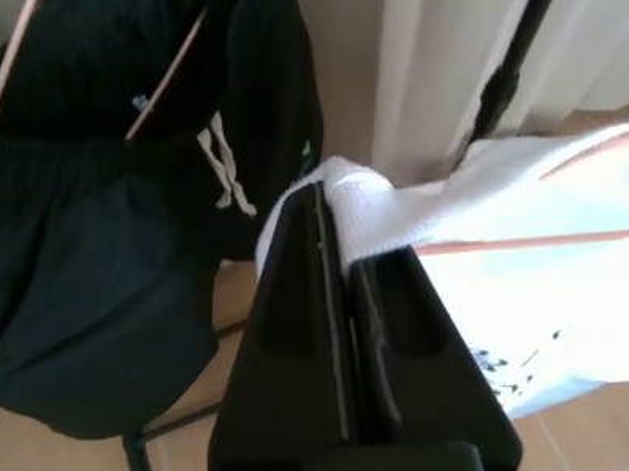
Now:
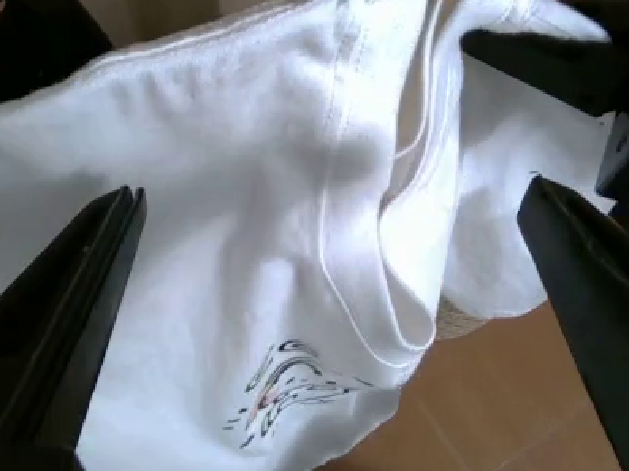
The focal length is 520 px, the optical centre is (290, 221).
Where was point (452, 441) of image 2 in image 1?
[559, 444]
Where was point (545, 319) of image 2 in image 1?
out of view
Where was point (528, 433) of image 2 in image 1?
out of view
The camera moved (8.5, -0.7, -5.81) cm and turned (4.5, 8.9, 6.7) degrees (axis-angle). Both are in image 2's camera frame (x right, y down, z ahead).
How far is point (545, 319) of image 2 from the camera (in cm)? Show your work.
Match in image 1: out of view, so can't triangulate
Depth by eye ≈ 137.0 cm
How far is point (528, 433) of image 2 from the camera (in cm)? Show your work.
Match in image 1: out of view, so can't triangulate
Depth by eye ≈ 122.5 cm
